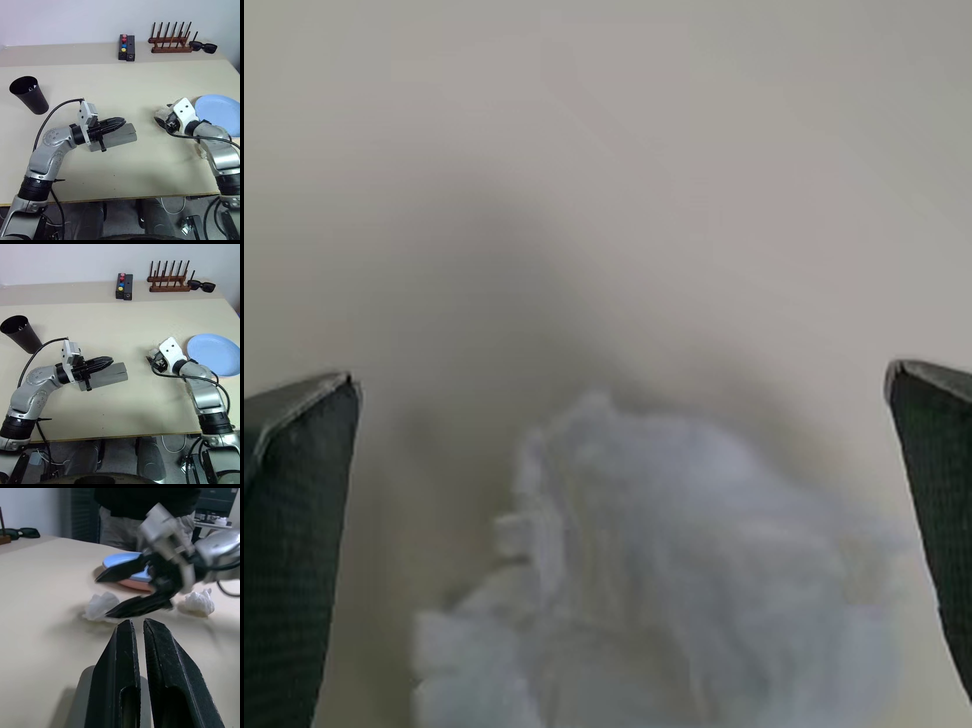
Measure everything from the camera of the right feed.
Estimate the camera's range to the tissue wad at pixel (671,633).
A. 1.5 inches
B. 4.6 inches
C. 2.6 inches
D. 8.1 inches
B. 4.6 inches
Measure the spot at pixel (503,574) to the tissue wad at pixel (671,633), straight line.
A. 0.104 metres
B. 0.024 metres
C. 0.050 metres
B. 0.024 metres
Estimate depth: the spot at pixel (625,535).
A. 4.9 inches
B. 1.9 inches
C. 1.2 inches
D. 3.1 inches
A. 4.9 inches
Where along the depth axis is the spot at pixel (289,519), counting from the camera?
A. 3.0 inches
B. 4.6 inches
A. 3.0 inches
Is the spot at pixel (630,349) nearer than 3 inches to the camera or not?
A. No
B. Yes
A. No
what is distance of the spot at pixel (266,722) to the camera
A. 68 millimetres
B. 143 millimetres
A. 68 millimetres
